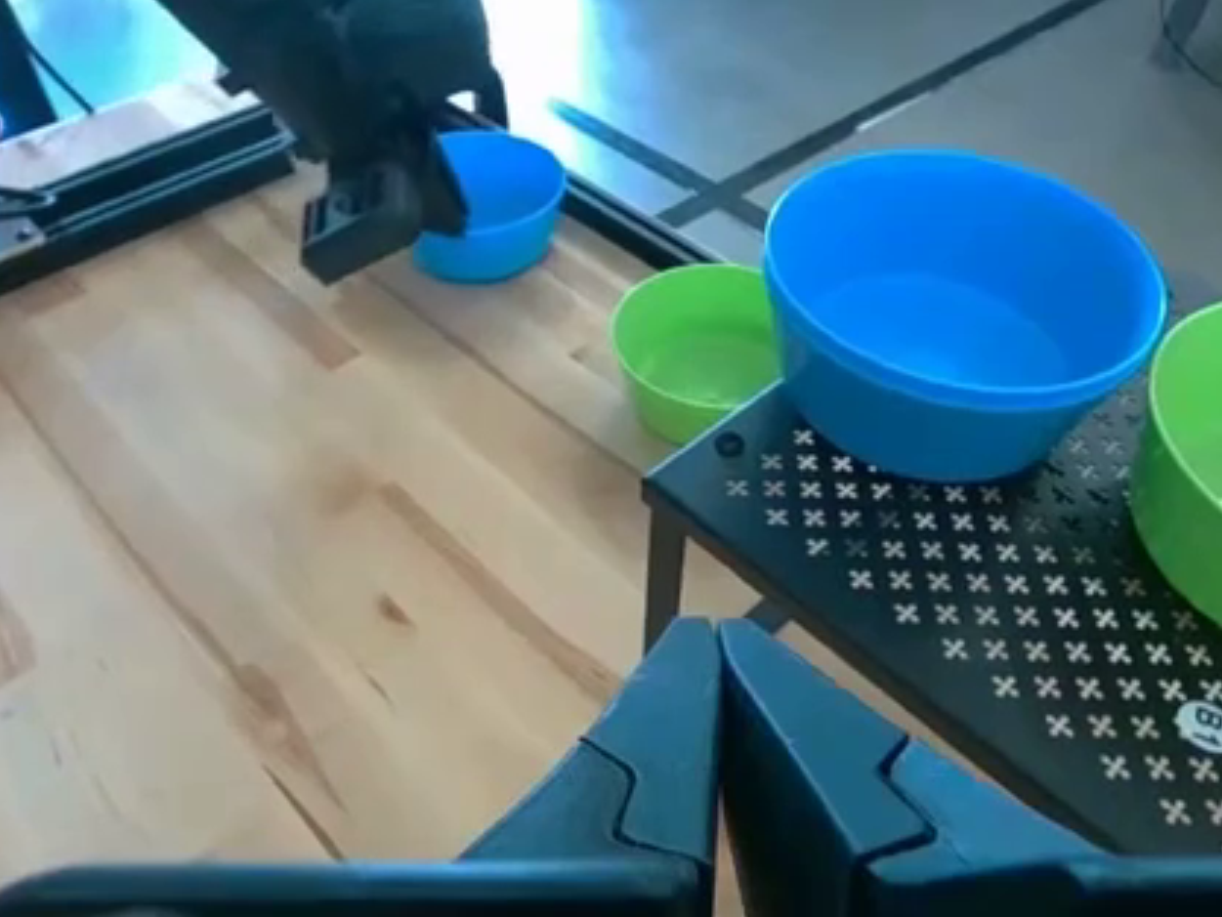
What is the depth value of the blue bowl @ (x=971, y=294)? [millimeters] It's about 337 millimeters away.
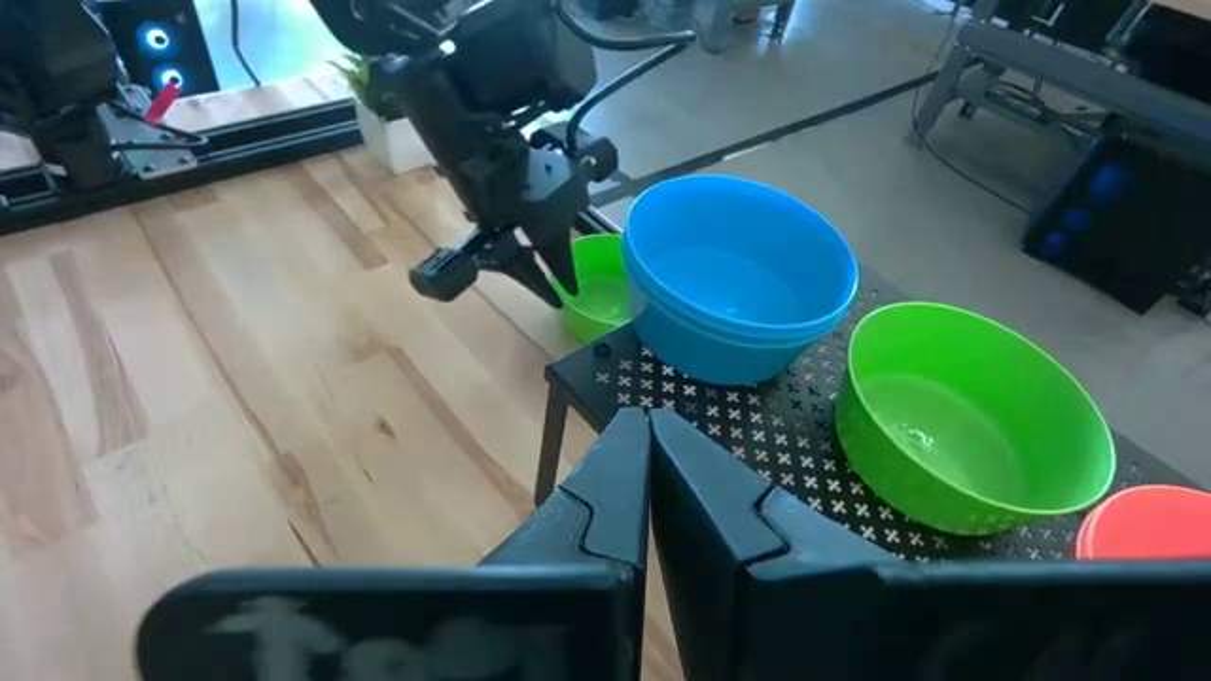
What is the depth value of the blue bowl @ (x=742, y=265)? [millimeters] It's about 366 millimeters away.
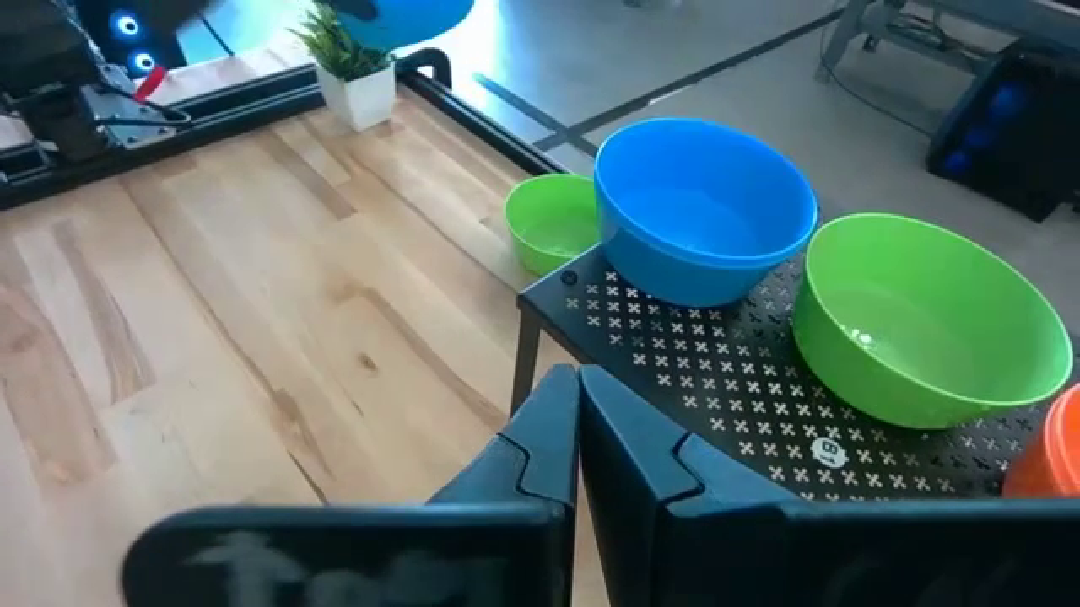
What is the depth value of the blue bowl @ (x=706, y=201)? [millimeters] It's about 345 millimeters away.
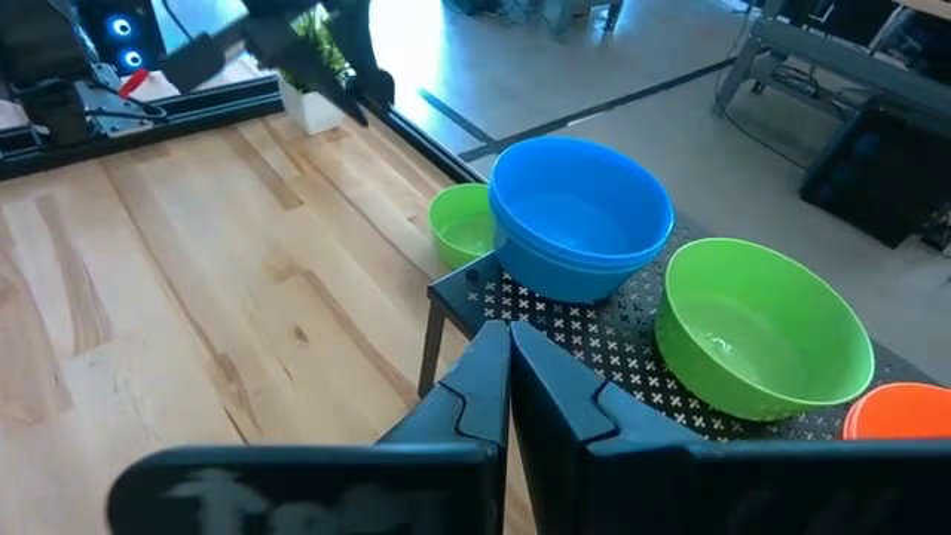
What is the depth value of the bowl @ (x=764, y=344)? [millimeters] It's about 317 millimeters away.
